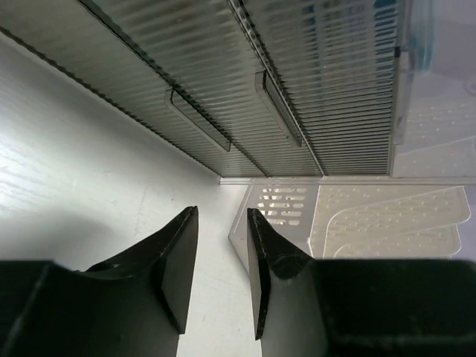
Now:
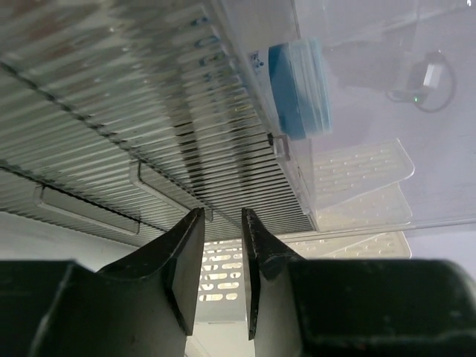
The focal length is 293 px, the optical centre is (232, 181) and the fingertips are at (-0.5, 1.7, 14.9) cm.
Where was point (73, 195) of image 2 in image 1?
[190, 103]
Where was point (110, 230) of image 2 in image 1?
[208, 144]
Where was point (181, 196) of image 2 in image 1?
[287, 117]
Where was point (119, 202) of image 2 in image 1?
[223, 120]
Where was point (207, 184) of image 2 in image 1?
[314, 107]
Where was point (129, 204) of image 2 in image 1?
[231, 120]
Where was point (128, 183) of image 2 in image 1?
[244, 95]
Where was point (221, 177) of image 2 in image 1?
[329, 101]
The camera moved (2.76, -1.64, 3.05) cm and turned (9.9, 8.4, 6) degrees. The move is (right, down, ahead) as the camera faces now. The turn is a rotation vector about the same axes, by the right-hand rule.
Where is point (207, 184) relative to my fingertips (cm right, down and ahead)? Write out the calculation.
In image 1: (314, 107)
Lens distortion: small
Corrected for the turn = (314, 107) rotated by (-9.9, -8.4, -6) degrees = (262, 155)
Parallax in x = 262 - 207 = 55 px
Pixels from centre = 262 - 232 = 30 px
Depth = (focal length * move right - pixels from centre * move ahead) / parallax = (293 * 2.76 - 30 * 3.05) / 55 = (808.68 - 91.5) / 55 = 717.18 / 55 = 13.0 cm
Right of the camera = (x - centre x) * depth / focal length = (207 - 232) * 13.0 / 293 = -1.1 cm
Down from the camera = (y - centre y) * depth / focal length = (184 - 181) * 13.0 / 293 = 0.1 cm
From the fingertips = (right, down, depth) - fingertips = (-1.1, 0.1, 13.0) - (-0.5, 1.7, 14.9) = (-0.6, -1.6, -1.9) cm
Is that point where the fingertips would close? no
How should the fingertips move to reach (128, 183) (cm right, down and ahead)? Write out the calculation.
In image 1: (244, 95)
Lens distortion: small
Corrected for the turn = (244, 95) rotated by (-9.9, -8.4, -6) degrees = (195, 149)
Parallax in x = 195 - 128 = 67 px
Pixels from centre = 195 - 232 = -37 px
Depth = (focal length * move right - pixels from centre * move ahead) / parallax = (293 * 2.76 - (-37) * 3.05) / 67 = (808.68 - (-112.85)) / 67 = 921.53 / 67 = 13.8 cm
Right of the camera = (x - centre x) * depth / focal length = (128 - 232) * 13.8 / 293 = -4.9 cm
Down from the camera = (y - centre y) * depth / focal length = (183 - 181) * 13.8 / 293 = 0.1 cm
From the fingertips = (right, down, depth) - fingertips = (-4.9, 0.1, 13.8) - (-0.5, 1.7, 14.9) = (-4.4, -1.6, -1.1) cm
Is that point where the fingertips would close? no
